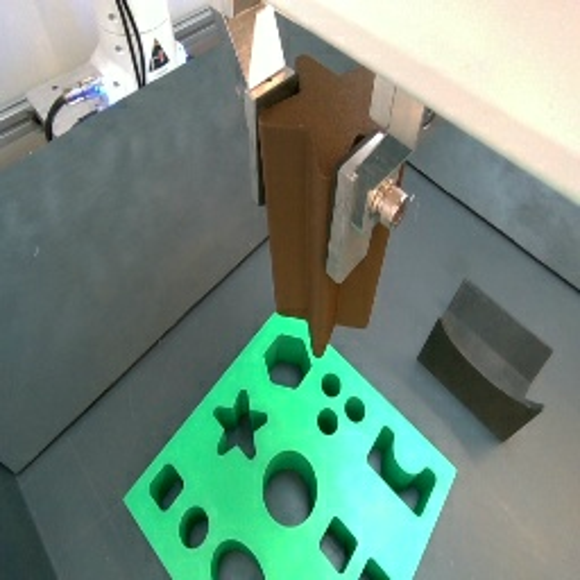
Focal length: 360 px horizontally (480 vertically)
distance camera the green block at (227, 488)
Close to 33.5 cm.

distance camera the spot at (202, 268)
Close to 48.0 cm.

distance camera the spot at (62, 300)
Close to 38.8 cm.

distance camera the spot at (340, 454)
Close to 35.2 cm.

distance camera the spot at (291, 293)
Close to 18.8 cm.

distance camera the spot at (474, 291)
Close to 47.0 cm.

